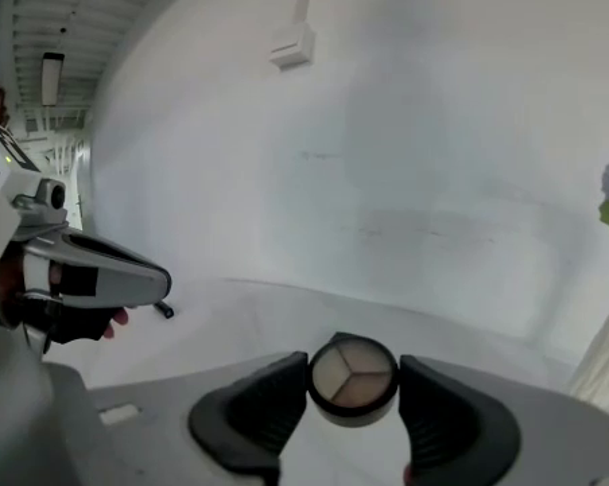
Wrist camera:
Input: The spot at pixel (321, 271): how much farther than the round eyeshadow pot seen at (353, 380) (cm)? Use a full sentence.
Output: In this image, the spot at pixel (321, 271) is behind the round eyeshadow pot seen at (353, 380) by roughly 38.3 centimeters.
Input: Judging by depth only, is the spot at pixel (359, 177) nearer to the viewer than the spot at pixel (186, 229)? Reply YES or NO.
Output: YES
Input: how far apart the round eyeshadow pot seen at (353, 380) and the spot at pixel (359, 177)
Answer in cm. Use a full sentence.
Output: The distance separating the round eyeshadow pot seen at (353, 380) and the spot at pixel (359, 177) is roughly 36.3 centimeters.
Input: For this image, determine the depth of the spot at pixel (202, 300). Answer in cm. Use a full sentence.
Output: Seen from the camera, the spot at pixel (202, 300) lies at a depth of 46.5 centimeters.
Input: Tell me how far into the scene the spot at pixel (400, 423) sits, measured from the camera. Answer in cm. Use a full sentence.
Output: As far as I can tell, the spot at pixel (400, 423) is 16.5 centimeters from the camera.
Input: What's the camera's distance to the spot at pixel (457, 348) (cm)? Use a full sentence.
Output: In camera coordinates, the spot at pixel (457, 348) has a depth of 25.7 centimeters.
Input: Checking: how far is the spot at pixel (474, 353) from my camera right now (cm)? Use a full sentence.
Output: The distance from the camera to the spot at pixel (474, 353) is 23.5 centimeters.
